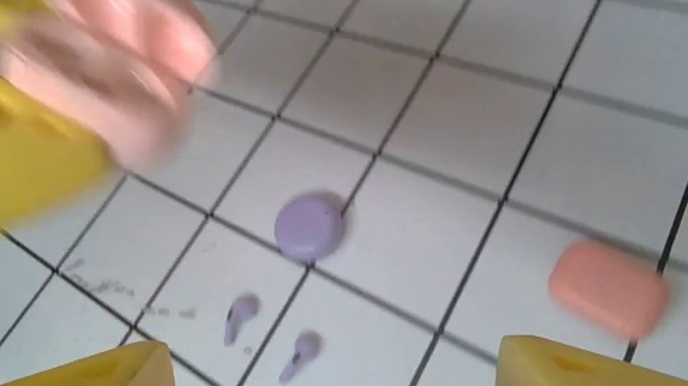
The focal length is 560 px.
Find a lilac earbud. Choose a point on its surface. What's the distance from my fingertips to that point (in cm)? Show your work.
Where the fingertips would meet: pixel (333, 367), depth ≈ 9.3 cm
Lilac earbud: pixel (308, 347), depth ≈ 36.6 cm
Forward = object depth - fingertip depth = 36.6 - 9.3 = 27.3 cm
Right of the fingertips ≈ -1.1 cm
Down from the fingertips ≈ 8.7 cm
Straight-line distance = √(forward² + right² + down²) = √(27.3² + (-1.1)² + 8.7²) = 28.7 cm
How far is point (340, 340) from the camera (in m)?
0.363
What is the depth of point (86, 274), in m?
0.448
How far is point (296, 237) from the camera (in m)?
0.389
